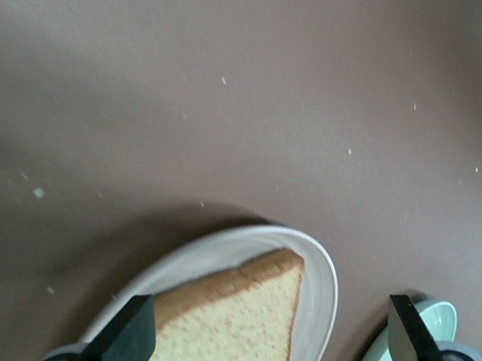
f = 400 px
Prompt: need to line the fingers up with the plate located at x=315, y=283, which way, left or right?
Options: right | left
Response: right

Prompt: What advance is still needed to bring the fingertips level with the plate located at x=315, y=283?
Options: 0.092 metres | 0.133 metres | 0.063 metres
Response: 0.133 metres

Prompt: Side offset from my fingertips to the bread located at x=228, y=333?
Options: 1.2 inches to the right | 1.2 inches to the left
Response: 1.2 inches to the left

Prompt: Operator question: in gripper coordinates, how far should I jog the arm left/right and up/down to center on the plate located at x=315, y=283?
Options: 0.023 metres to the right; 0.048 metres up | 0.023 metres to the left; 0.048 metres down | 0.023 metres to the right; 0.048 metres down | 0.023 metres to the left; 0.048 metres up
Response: 0.023 metres to the right; 0.048 metres down

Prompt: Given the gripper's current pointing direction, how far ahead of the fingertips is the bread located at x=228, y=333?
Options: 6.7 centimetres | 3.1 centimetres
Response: 6.7 centimetres

